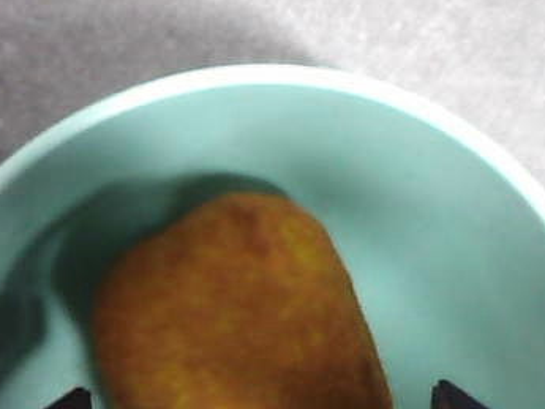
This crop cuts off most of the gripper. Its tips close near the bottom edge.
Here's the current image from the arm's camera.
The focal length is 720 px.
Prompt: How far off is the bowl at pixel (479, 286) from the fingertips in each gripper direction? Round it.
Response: right 0.04 m, up 0.01 m, forward 0.03 m

